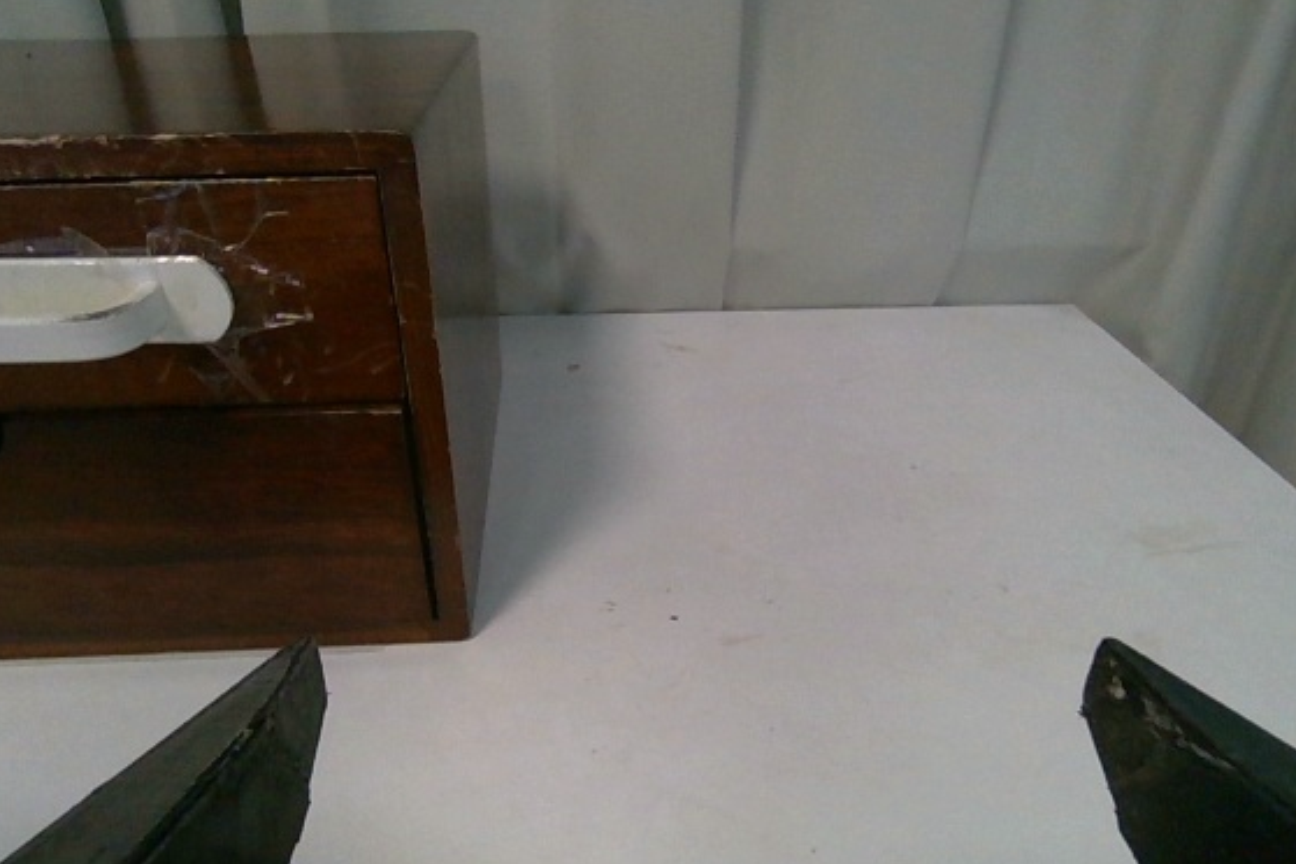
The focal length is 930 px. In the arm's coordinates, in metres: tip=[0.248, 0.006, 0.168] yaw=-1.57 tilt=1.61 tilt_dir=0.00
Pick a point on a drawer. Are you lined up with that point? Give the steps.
Drawer: at (321, 270)
Spot straight below the gripper: below the image
Gap right in the image ≈ -0.105 m
Gap up in the image ≈ 0.218 m
Image right, in the arm's axes = (cos(yaw), sin(yaw)) = (cos(-1.57), sin(-1.57)) = (0.001, -1.000)
Image up, in the arm's axes = (-sin(yaw), cos(yaw)) = (1.000, 0.001)
Move = gap right × image right + gap up × image up = -0.105 × (0.001, -1.000) + 0.218 × (1.000, 0.001) = (0.218, 0.105) m
Target = tip + move = (0.248, 0.006) + (0.218, 0.105) = (0.466, 0.111) m
Length of the move = √(0.218² + 0.105²) = 0.242 m
Lined up (within 0.02 m)? 0.242 ≥ 0.02, so no
